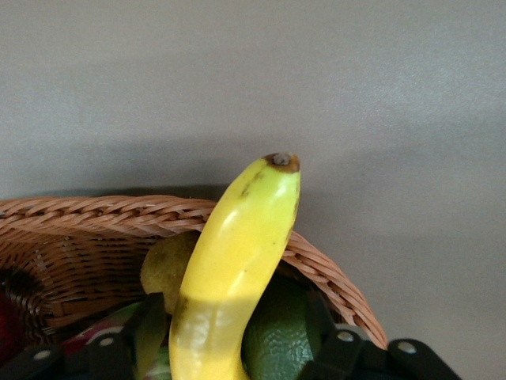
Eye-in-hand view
### If the dark green avocado at pixel <285, 336> is tapped gently on its left side as the camera sees it, so it shifts a bit, are the pale green fruit at pixel <165, 265> and the dark green avocado at pixel <285, 336> further apart or closer together afterwards?
further apart

### Is this statement true or false: the dark green avocado at pixel <285, 336> is not to the left of the pale green fruit at pixel <165, 265>?
true

### To drag a selection box from the center of the dark green avocado at pixel <285, 336> to the center of the yellow banana at pixel <237, 261> in top-origin pixel coordinates, would the y displacement be positive or negative?
negative

